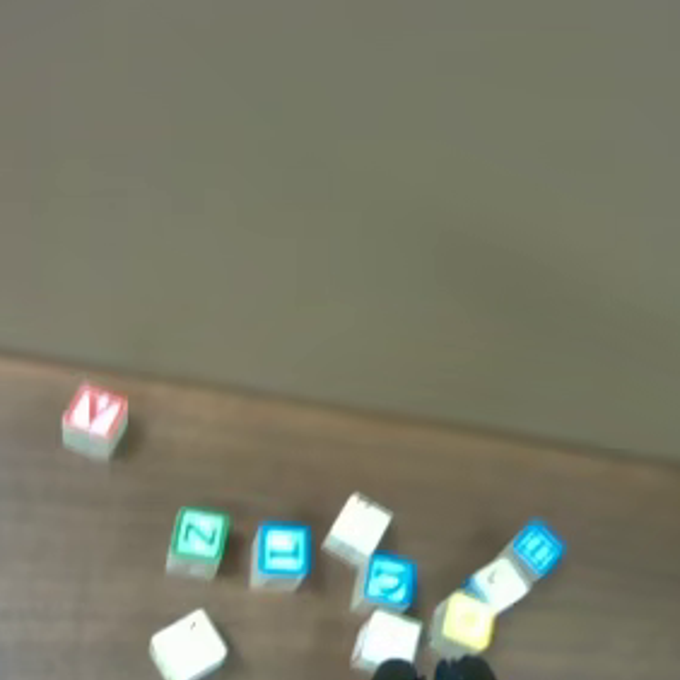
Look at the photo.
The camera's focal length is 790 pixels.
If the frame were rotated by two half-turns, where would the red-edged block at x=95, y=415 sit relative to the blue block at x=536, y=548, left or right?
Left
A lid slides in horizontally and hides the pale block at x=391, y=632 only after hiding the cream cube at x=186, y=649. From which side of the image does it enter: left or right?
Left
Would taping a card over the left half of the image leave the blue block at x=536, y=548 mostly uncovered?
Yes
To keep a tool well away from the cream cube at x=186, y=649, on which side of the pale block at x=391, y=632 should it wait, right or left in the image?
Right
